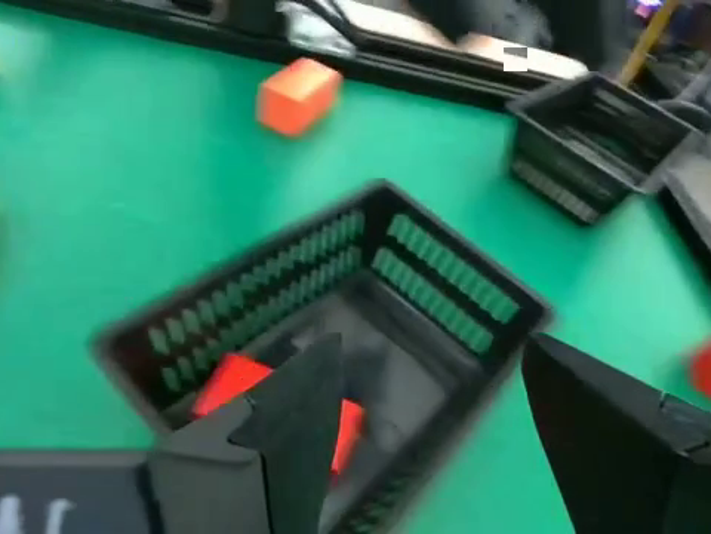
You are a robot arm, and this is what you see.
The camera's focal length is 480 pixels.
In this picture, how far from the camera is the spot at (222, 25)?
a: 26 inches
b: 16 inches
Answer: b: 16 inches
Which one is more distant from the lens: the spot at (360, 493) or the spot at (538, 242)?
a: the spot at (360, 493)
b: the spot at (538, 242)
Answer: b: the spot at (538, 242)
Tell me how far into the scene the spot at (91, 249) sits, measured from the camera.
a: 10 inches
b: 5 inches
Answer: a: 10 inches
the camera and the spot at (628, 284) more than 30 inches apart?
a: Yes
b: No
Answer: b: No
